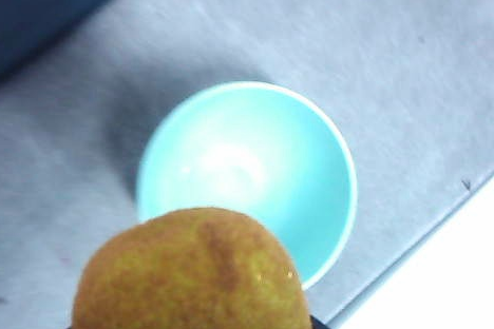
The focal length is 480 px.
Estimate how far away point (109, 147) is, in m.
0.299
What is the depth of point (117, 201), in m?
0.300
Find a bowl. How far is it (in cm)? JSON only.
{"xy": [247, 147], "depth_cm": 31.3}
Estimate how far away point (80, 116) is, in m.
0.295
